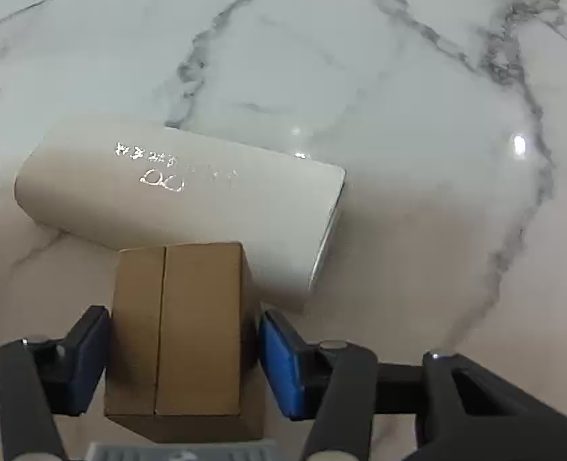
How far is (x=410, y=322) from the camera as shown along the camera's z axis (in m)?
0.208

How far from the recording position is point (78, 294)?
0.222 metres

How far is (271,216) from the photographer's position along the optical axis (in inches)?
8.03

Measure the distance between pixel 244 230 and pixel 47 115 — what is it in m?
0.176

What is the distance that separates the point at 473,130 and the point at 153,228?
17.6cm

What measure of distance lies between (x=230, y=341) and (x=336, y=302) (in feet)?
0.310

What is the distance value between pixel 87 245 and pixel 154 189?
53mm

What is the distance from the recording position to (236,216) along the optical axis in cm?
20.5

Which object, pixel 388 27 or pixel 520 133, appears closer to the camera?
pixel 520 133

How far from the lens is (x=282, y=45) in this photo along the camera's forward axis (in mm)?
306

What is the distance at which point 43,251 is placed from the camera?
0.236 meters

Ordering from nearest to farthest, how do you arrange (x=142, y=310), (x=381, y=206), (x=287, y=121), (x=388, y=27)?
(x=142, y=310) < (x=381, y=206) < (x=287, y=121) < (x=388, y=27)

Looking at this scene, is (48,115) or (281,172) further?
(48,115)

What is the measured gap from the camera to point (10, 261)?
0.234 m

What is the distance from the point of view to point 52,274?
229 millimetres

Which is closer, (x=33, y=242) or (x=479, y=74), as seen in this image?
(x=33, y=242)

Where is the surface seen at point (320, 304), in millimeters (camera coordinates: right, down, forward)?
(16, 32, 215)

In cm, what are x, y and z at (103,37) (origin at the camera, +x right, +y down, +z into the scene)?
(-12.8, -14.1, 33.0)

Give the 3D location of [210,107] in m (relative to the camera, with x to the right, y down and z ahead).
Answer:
(-0.041, -0.070, 0.281)

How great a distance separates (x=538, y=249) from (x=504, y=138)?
68 mm

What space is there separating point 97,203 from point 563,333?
0.725 feet

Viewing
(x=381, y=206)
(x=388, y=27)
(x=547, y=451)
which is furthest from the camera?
(x=388, y=27)

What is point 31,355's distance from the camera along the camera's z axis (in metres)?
0.086
